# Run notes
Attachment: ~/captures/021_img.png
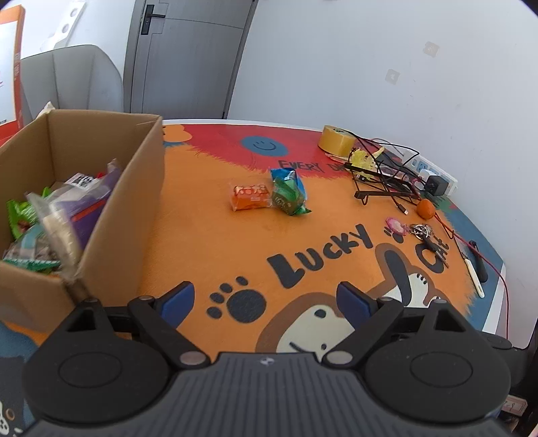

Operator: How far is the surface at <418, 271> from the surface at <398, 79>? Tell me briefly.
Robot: Around 29.8 inches, point to point.
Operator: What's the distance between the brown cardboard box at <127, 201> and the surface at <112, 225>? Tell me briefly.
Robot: The distance is about 1.1 inches.
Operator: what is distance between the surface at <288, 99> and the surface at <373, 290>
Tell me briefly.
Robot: Just about 50.0 inches.
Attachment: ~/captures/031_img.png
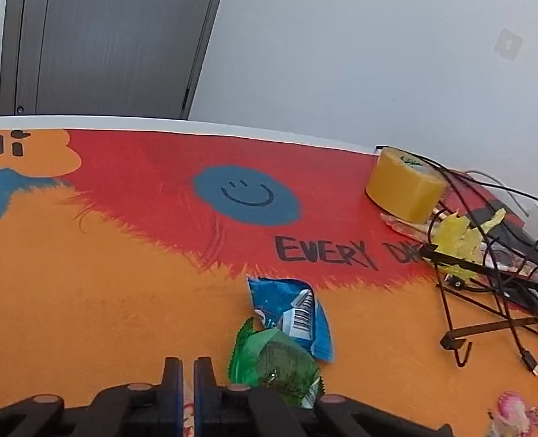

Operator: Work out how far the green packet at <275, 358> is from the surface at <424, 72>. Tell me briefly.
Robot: 33.9 inches
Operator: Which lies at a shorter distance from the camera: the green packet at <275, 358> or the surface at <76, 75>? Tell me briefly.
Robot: The green packet at <275, 358> is closer to the camera.
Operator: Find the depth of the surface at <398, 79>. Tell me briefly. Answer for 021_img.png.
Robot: 27.5 inches.
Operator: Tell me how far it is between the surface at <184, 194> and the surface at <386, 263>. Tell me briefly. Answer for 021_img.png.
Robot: About 10.9 inches.
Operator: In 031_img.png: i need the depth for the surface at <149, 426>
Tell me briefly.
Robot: 3.4 inches or so.
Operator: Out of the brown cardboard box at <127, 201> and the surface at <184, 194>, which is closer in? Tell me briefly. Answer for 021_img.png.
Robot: The brown cardboard box at <127, 201> is the nearer one.
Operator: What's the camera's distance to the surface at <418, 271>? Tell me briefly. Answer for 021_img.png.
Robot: It's about 12.2 inches away.
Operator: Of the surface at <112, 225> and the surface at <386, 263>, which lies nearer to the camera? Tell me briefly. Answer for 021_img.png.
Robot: The surface at <112, 225> sits closer.
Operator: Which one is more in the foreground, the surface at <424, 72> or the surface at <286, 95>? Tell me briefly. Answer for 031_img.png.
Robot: It's the surface at <424, 72>.
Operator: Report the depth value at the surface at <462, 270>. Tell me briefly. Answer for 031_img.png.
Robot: Somewhere near 15.0 inches.
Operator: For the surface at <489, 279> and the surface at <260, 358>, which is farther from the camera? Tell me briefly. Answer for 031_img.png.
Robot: The surface at <489, 279> is more distant.
